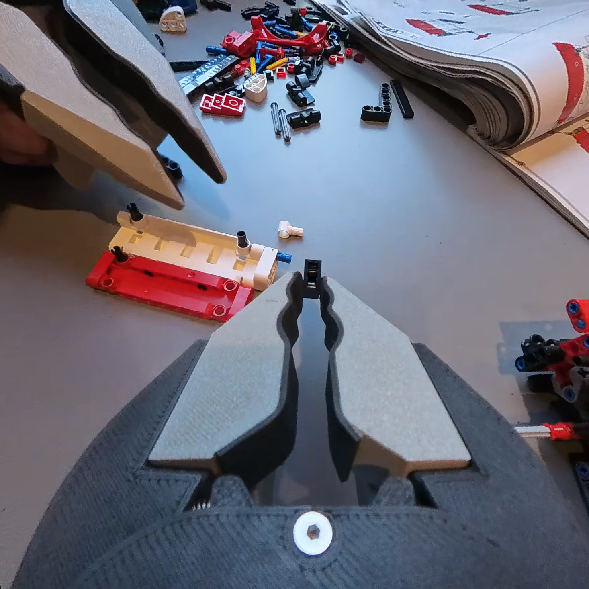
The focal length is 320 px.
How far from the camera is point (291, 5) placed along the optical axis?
0.35m

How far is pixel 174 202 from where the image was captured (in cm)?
15.8

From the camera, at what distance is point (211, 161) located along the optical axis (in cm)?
16.9

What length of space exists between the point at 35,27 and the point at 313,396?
194 millimetres

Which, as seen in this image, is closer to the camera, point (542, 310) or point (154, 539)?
point (154, 539)

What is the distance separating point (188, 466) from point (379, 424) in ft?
0.13

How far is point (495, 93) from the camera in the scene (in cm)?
23.3

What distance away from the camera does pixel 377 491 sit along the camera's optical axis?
67mm

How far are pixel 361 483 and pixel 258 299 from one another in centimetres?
9.2

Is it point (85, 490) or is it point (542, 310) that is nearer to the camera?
point (85, 490)

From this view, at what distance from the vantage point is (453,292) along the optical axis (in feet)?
0.62

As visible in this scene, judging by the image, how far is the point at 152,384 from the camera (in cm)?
8.2

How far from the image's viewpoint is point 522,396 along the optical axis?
0.16m

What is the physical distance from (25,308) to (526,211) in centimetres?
31.7

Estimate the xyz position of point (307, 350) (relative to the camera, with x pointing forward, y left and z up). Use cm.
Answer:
(17.2, -0.7, -3.1)

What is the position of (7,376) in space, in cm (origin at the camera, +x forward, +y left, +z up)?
(16.5, 14.1, -4.2)

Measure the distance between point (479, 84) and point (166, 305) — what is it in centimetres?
26.6

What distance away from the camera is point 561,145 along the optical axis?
247 mm

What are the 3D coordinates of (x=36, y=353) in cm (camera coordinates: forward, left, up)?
(17.1, 13.1, -3.1)

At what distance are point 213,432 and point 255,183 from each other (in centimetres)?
19.4
